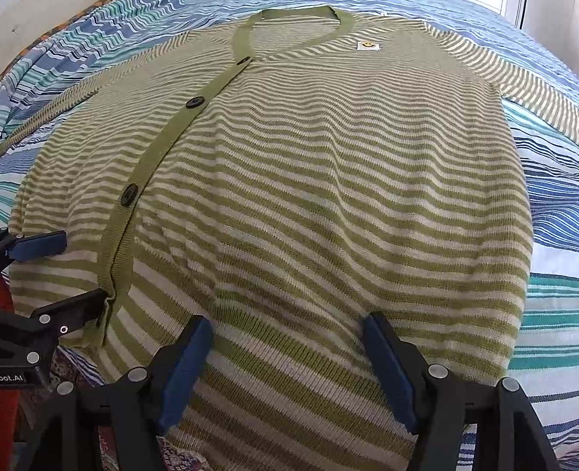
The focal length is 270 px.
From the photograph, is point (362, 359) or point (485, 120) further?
point (485, 120)

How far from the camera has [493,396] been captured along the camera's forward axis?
56 mm

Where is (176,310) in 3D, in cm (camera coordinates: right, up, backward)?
(-4.9, -3.2, -10.7)

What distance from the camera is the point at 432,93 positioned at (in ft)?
0.52

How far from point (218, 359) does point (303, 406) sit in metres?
0.04

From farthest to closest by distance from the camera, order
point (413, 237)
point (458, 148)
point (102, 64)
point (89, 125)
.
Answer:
1. point (102, 64)
2. point (89, 125)
3. point (458, 148)
4. point (413, 237)

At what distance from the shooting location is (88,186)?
14.0cm

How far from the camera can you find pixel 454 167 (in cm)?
11.8

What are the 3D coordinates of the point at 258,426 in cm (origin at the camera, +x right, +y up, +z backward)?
(-1.1, -7.1, -8.3)

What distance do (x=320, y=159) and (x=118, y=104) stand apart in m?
0.25

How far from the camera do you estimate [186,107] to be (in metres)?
0.17

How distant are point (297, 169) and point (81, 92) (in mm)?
429

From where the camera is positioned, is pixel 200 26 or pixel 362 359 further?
pixel 200 26

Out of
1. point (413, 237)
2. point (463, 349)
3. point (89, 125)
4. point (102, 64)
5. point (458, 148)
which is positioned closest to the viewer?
point (463, 349)

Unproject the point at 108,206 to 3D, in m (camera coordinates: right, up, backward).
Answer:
(-0.106, 0.018, -0.133)

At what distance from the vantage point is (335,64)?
7.90 inches

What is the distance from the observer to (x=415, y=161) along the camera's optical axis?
11.9 centimetres

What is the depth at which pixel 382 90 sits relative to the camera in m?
0.16

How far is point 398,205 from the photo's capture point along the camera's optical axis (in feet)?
0.36

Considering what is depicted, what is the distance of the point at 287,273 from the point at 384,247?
0.04 meters

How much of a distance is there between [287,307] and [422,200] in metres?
0.07

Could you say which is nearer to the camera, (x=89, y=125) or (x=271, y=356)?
(x=271, y=356)

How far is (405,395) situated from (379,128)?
12.4 cm
